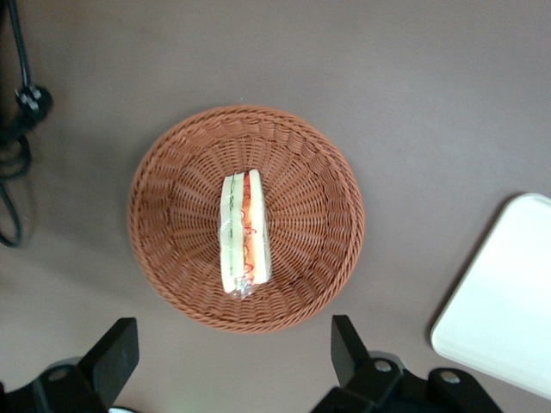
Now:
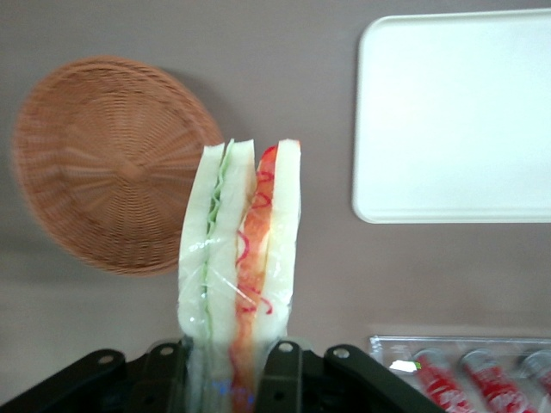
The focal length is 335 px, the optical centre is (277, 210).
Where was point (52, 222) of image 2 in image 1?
[142, 237]
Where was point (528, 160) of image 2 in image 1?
out of view
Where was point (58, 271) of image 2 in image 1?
[101, 276]
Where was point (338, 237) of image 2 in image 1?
[401, 353]
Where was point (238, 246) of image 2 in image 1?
moved
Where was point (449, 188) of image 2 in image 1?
[515, 350]
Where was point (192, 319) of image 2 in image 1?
moved
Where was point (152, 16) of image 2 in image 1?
[343, 95]
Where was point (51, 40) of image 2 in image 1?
[234, 67]
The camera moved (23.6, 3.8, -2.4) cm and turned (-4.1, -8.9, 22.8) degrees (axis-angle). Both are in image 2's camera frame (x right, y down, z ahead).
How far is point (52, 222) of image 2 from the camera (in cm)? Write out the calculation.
In image 1: (142, 237)
Lens distortion: small
Without the rotation = (142, 237) rotated by (4.1, 8.9, -22.8) degrees = (214, 250)
Parallax in x = 214 - 52 = 162 px
Pixels from centre = 214 - 277 = -63 px
Depth = (focal length * move right - pixels from centre * move ahead) / parallax = (335 * 23.6 - (-63) * (-2.4)) / 162 = (7906 - 151.2) / 162 = 7754.8 / 162 = 47.9 cm
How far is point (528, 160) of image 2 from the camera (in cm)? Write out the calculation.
In image 1: out of view, so can't triangulate
Depth by eye ~ 44.7 cm
